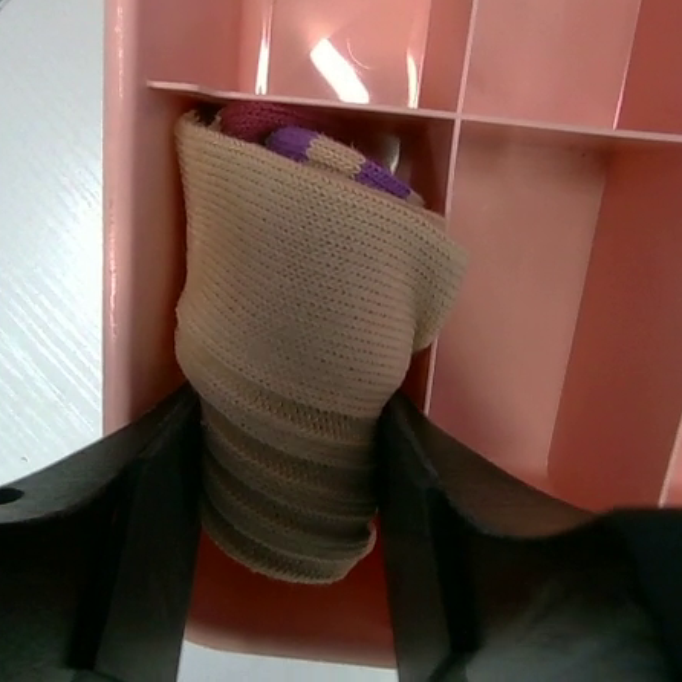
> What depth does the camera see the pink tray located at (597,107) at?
Around 174 mm
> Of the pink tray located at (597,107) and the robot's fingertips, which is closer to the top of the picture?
The pink tray located at (597,107)
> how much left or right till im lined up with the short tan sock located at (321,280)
Right 7 mm
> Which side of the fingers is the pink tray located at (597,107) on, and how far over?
Right 87 mm
